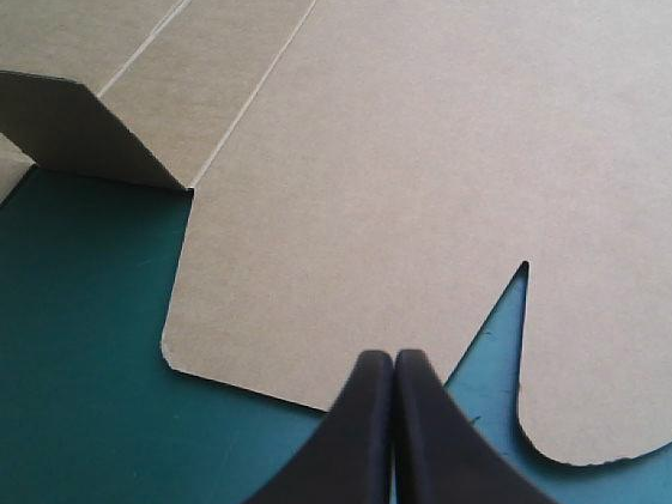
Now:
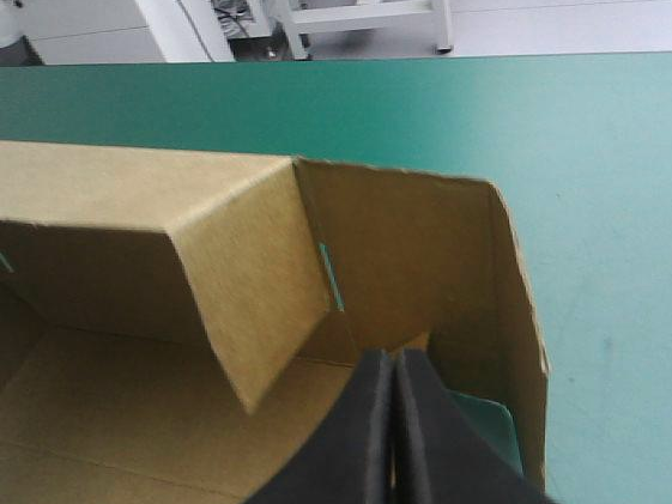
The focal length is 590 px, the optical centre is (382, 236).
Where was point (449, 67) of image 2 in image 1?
out of view
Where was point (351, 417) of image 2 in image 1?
on the gripper
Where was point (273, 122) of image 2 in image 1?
out of view
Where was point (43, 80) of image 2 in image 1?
out of view
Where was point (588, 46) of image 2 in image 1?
out of view
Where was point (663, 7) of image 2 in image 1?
out of view
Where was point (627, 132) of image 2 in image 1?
out of view
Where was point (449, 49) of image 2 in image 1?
out of view
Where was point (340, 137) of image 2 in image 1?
out of view
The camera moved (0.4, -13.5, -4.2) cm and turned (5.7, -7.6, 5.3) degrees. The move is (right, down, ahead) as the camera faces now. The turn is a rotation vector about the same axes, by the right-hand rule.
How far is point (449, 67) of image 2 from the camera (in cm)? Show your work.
Same point in image 1: out of view, so can't triangulate
Depth ≈ 64.5 cm
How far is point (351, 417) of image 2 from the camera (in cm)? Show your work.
Same point in image 1: it moves with the camera, so can't triangulate
Depth ≈ 9.1 cm
